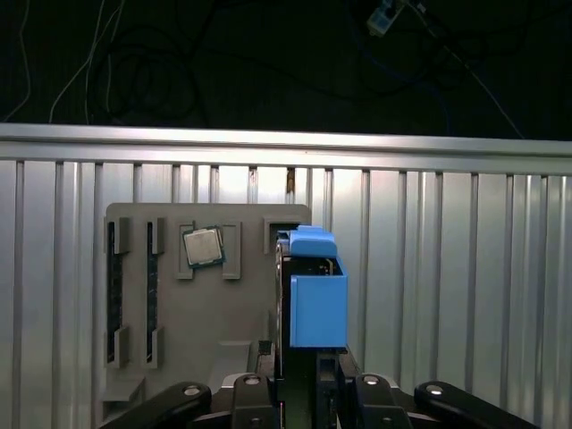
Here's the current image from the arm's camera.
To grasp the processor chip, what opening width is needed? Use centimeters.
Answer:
3.6 cm
